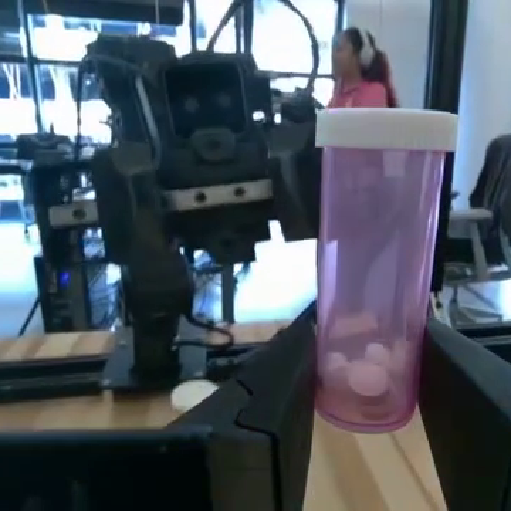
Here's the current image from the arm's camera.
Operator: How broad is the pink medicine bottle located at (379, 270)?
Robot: Roughly 2.4 centimetres.
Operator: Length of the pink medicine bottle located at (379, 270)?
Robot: 6.6 centimetres end to end.
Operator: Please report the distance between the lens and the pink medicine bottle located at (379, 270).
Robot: I'd estimate 9.2 centimetres.
